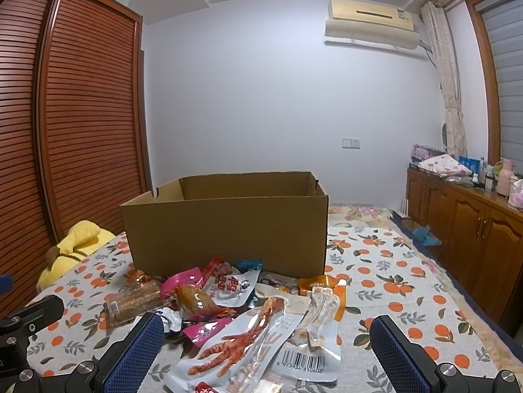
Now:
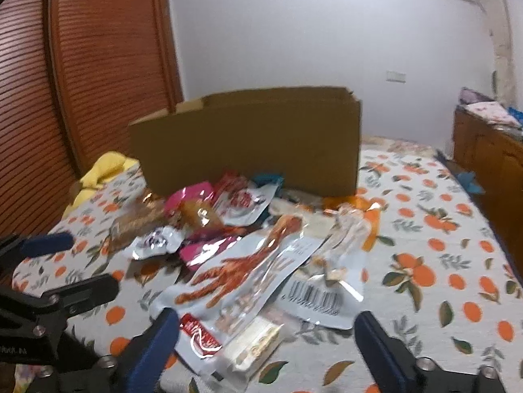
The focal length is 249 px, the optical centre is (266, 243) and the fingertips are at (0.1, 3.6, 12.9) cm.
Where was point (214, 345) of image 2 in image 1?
out of view
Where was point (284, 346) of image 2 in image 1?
out of view
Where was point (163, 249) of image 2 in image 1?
[167, 328]
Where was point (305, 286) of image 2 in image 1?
[294, 353]
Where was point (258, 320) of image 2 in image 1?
[263, 382]
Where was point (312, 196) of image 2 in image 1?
[287, 278]
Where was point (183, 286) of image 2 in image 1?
[192, 360]
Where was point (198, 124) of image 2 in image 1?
[184, 213]
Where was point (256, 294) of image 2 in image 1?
[255, 363]
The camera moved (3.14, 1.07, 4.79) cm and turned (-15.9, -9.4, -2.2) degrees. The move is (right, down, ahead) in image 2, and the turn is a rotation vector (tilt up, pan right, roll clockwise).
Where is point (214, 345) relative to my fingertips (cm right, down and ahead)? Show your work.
Match in image 1: out of view, so can't triangulate
Estimated depth ≈ 15.7 cm
Right of the camera ≈ -3.6 cm
Down from the camera ≈ 6.9 cm
From the fingertips = (right, down, depth) − fingertips = (-3.6, 6.9, 15.7) − (0.1, 3.6, 12.9) = (-3.7, 3.3, 2.8) cm
Between the fingers? no
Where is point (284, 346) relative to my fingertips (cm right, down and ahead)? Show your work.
Match in image 1: out of view, so can't triangulate
Estimated depth ≈ 15.7 cm
Right of the camera ≈ 1.2 cm
Down from the camera ≈ 6.9 cm
From the fingertips = (right, down, depth) − fingertips = (1.2, 6.9, 15.7) − (0.1, 3.6, 12.9) = (1.1, 3.3, 2.8) cm
Between the fingers? no
